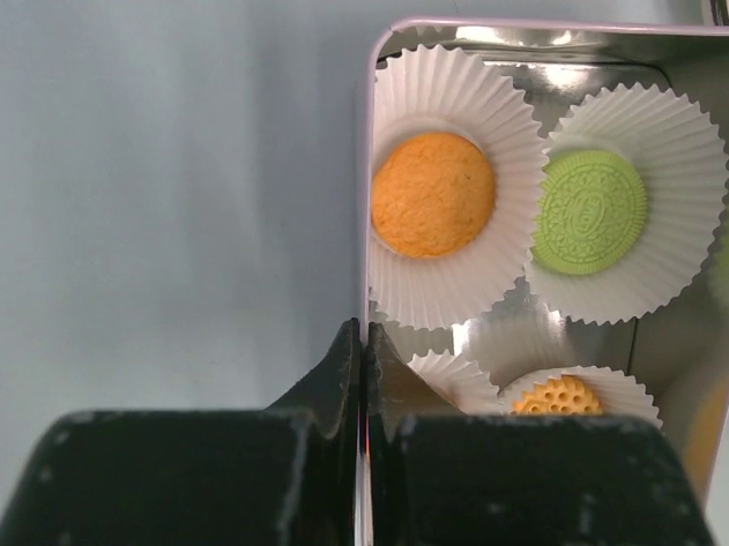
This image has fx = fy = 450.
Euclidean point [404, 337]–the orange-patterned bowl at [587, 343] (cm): No orange-patterned bowl in view
